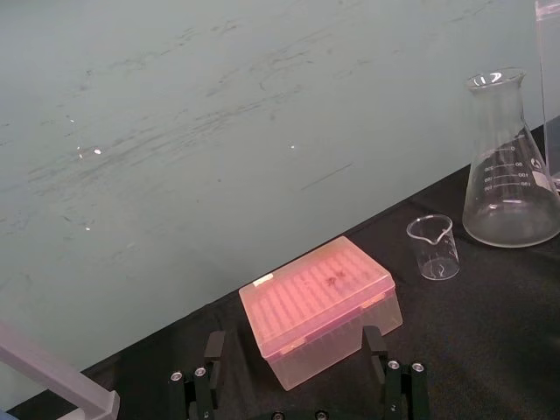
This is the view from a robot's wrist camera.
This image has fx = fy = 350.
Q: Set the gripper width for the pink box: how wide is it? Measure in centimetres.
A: ~11.5 centimeters
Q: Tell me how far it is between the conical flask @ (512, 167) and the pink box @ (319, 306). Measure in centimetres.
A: ~20.3 centimeters
